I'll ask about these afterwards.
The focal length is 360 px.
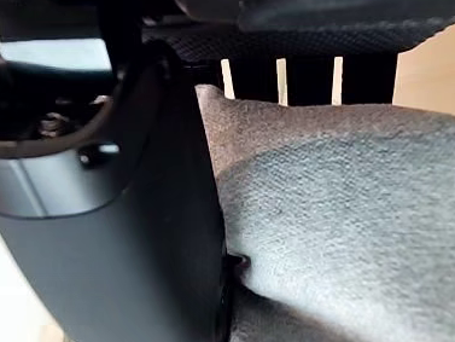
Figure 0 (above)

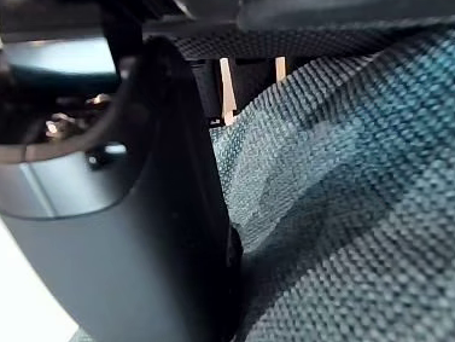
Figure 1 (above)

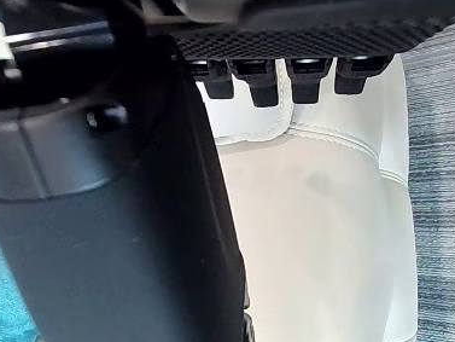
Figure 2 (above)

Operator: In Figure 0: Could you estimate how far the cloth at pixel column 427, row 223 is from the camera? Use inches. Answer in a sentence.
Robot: It's about 2.8 inches away.
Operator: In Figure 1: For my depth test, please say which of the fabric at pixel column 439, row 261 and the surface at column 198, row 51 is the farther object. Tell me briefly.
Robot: Farther: the surface at column 198, row 51
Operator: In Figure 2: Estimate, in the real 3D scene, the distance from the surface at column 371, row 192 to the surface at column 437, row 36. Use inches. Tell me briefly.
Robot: Best guess: 17.7 inches.
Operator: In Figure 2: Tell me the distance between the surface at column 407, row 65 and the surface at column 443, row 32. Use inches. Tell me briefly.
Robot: 3.1 inches or so.
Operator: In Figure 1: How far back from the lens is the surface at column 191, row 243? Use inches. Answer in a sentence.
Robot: It's 2.5 inches away.
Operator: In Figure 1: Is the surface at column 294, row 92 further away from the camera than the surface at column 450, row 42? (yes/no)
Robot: yes
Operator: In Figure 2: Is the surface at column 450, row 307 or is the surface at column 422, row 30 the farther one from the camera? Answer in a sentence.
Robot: I'd go with the surface at column 450, row 307.
